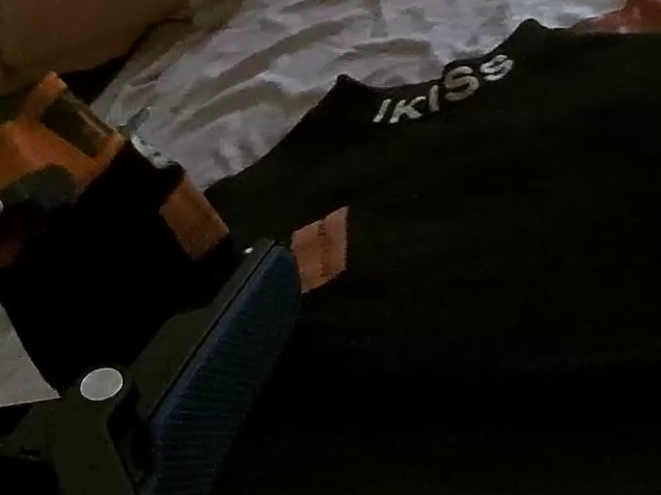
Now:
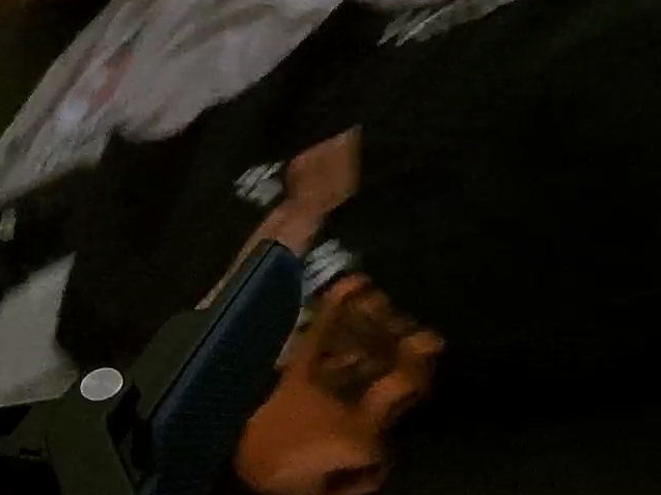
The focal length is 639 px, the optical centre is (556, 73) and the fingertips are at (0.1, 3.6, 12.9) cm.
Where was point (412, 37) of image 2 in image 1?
[403, 116]
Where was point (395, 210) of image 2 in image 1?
[394, 268]
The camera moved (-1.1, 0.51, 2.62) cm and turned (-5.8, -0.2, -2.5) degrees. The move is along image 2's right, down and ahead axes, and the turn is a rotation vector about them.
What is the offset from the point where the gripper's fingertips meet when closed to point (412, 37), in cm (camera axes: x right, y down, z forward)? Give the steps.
Match in image 1: (403, 116)
Lens distortion: too large to triangulate
Estimated depth ≈ 34.2 cm
Right of the camera = (x - centre x) * depth / focal length = (412 - 556) * 34.2 / 639 = -7.7 cm
Down from the camera = (y - centre y) * depth / focal length = (37 - 73) * 34.2 / 639 = -1.9 cm
From the fingertips = (right, down, depth) - fingertips = (-7.7, -1.9, 34.2) - (0.1, 3.6, 12.9) = (-7.8, -5.5, 21.3) cm
Between the fingers? no
